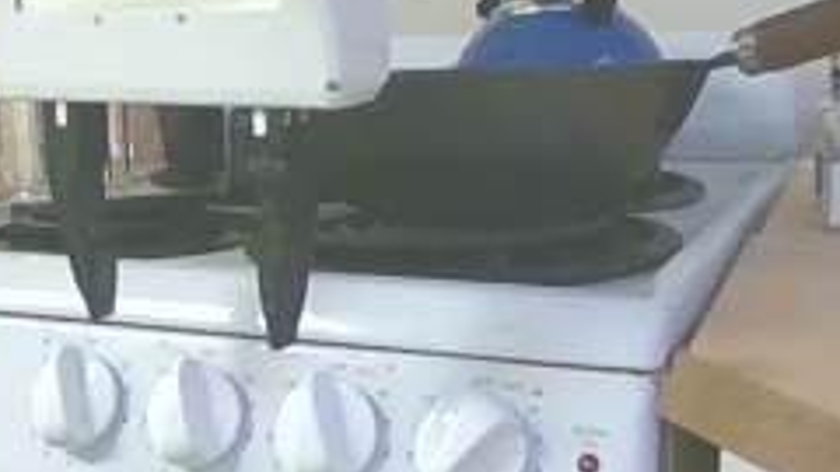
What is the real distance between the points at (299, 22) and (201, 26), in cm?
4.7
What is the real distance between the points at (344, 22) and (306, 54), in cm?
2.0
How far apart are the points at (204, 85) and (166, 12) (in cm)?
3.5
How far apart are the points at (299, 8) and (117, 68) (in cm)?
9.6
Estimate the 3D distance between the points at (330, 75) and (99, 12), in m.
0.117
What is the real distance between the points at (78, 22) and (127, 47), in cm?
2.9
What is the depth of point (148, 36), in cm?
57.0
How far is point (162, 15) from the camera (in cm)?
56.4
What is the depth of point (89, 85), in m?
0.593
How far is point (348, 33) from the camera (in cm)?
51.7
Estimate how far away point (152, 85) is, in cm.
57.2
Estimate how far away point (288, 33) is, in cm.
52.8
